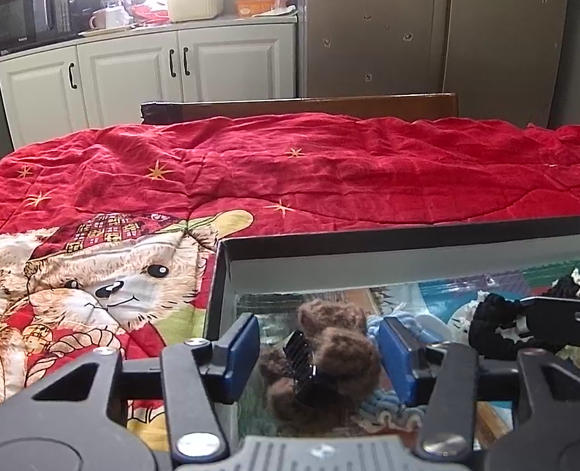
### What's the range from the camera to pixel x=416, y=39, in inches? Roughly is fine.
About 46 in from the camera.

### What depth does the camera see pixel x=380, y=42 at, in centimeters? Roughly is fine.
Somewhere near 117 cm.

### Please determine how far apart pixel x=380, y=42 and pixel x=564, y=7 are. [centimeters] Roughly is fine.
Close to 71 cm.

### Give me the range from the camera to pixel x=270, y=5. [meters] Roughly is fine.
1.53 m, roughly.

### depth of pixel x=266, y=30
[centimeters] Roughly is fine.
Depth: 147 cm.

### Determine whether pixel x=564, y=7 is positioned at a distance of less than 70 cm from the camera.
No

